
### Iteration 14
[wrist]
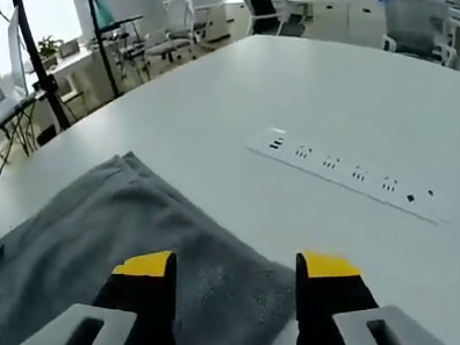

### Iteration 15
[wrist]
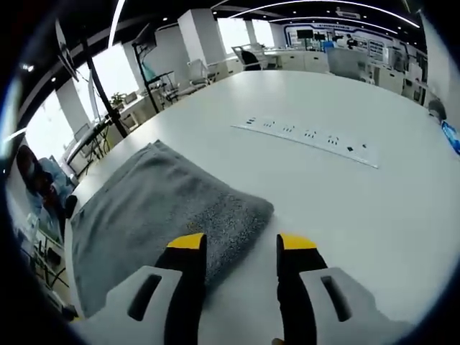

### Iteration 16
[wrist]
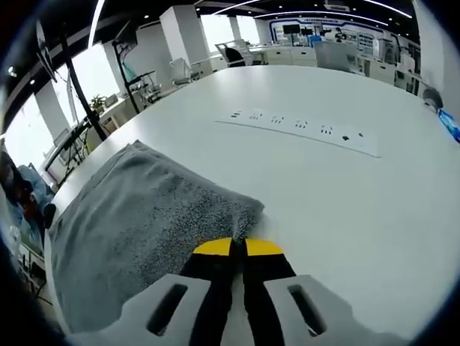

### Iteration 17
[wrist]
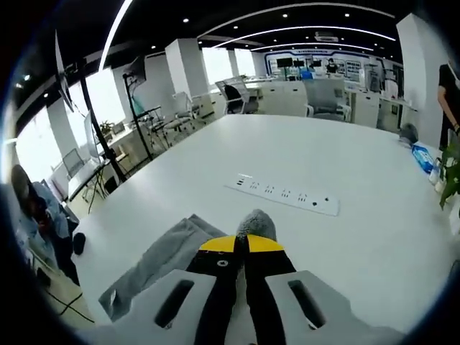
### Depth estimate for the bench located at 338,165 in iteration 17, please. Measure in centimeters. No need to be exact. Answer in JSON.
{"answer_cm": 39}

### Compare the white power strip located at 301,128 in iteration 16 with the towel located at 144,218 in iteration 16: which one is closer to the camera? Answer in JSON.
{"answer": "towel"}

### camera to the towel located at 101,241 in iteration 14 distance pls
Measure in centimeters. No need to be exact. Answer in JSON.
{"answer_cm": 27}

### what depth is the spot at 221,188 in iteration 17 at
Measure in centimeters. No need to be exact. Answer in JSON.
{"answer_cm": 41}

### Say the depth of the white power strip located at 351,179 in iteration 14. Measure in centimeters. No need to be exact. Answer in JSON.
{"answer_cm": 28}

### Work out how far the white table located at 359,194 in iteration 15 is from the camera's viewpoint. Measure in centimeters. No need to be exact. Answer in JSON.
{"answer_cm": 14}

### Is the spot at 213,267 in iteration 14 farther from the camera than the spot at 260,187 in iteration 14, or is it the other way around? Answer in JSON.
{"answer": "spot at 260,187 in iteration 14"}

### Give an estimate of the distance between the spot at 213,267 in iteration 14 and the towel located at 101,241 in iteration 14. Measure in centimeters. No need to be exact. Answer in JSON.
{"answer_cm": 15}

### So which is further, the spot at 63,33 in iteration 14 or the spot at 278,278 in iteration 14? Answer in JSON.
{"answer": "spot at 63,33 in iteration 14"}

